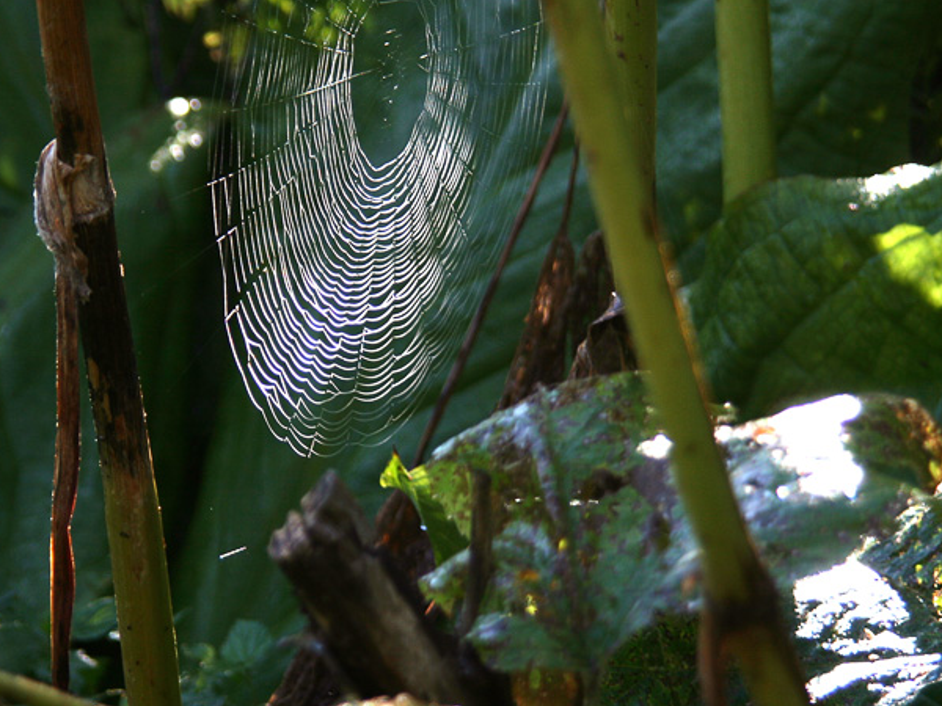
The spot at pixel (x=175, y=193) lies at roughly 1141 millimeters from the camera.
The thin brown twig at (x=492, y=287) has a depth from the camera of 820 millimeters.
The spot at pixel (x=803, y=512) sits 572 millimeters from the camera.
